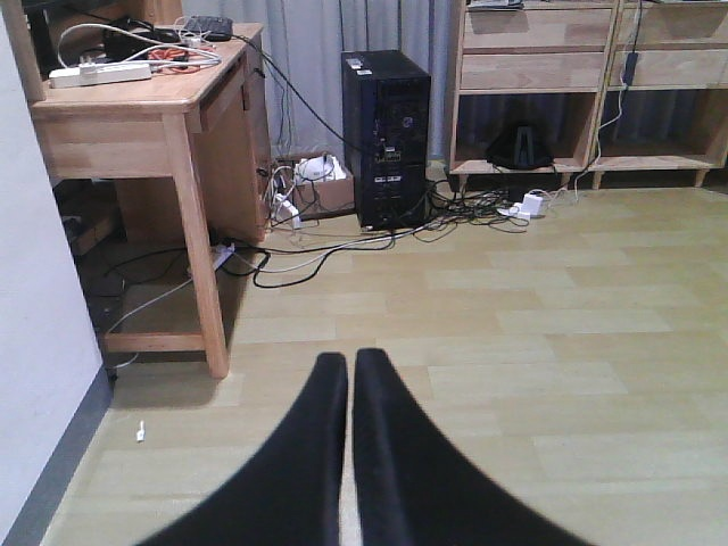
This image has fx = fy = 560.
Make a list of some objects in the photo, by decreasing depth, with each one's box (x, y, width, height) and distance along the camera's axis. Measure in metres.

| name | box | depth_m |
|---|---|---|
| black bag | [486, 123, 68, 48] | 2.405 |
| small white object | [520, 193, 23, 24] | 2.283 |
| small white object | [497, 202, 34, 19] | 2.282 |
| cardboard box | [292, 165, 63, 55] | 2.252 |
| wooden shelf unit | [447, 0, 281, 188] | 2.233 |
| black computer tower | [341, 50, 89, 180] | 1.954 |
| white cable | [57, 23, 165, 45] | 1.446 |
| wooden desk | [31, 41, 239, 337] | 1.305 |
| white power strip | [49, 63, 102, 26] | 1.213 |

